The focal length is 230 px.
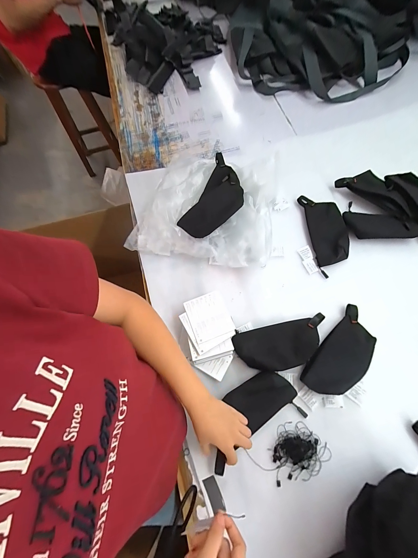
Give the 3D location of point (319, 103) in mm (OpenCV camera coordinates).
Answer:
(439, -699, 935)

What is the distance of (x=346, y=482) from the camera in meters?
0.439

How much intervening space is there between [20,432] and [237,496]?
46.7cm

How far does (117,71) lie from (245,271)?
113.6 cm

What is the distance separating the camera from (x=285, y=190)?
0.698m

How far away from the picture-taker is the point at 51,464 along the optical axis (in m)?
0.172

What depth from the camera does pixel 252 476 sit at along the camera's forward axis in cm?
45.9

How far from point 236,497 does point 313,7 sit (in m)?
1.647

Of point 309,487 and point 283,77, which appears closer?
point 309,487

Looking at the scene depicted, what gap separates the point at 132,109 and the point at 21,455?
114.1cm

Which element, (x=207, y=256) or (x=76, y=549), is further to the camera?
(x=207, y=256)

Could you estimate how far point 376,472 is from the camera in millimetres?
441

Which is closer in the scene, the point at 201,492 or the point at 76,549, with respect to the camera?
the point at 76,549

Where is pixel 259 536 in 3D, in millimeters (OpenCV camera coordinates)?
(94, 479, 438)

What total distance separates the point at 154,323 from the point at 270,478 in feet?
1.274

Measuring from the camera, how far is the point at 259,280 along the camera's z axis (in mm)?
603

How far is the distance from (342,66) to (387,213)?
27.26 inches

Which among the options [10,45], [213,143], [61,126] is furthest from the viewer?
[61,126]

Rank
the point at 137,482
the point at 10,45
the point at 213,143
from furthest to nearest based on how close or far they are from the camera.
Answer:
the point at 10,45 > the point at 213,143 > the point at 137,482

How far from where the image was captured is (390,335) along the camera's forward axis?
55.4 cm

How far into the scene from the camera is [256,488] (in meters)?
0.458

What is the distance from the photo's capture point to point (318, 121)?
97.4cm

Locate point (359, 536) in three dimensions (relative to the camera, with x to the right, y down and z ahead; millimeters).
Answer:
(235, 401, 366)
